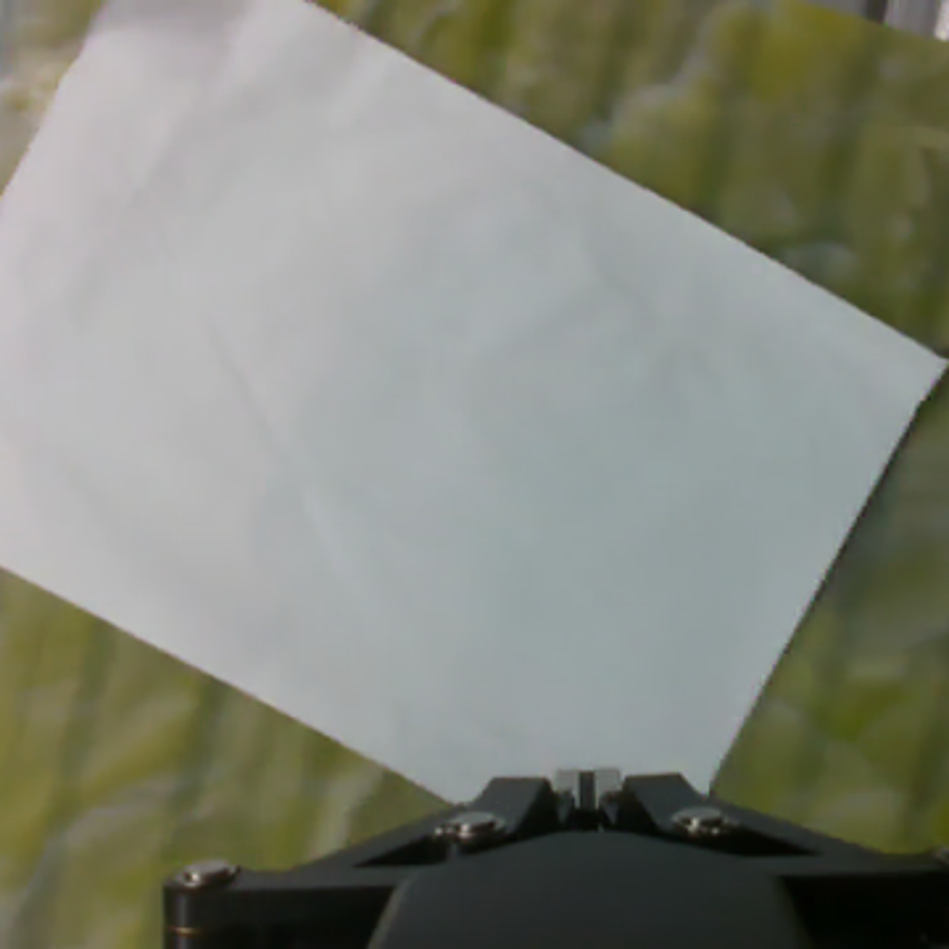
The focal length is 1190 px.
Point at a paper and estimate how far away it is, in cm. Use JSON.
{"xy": [388, 412], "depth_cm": 39.5}
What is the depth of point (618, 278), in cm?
39.4
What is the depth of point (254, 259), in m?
0.393
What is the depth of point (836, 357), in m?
0.394
